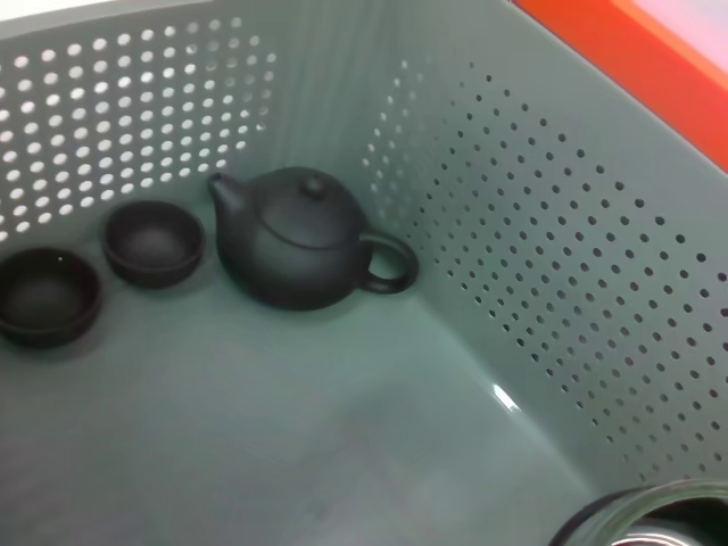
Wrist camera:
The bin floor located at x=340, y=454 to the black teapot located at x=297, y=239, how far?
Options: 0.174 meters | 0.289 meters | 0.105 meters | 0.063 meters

0.105 meters

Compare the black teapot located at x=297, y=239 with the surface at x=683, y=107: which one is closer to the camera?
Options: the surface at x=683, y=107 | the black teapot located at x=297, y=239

the surface at x=683, y=107

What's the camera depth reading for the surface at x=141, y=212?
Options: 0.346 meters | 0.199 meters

0.346 meters

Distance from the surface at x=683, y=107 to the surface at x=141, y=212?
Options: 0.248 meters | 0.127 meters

0.248 meters

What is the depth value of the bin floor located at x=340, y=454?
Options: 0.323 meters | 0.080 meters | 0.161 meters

0.323 meters

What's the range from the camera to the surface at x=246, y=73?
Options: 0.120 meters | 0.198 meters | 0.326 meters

0.326 meters

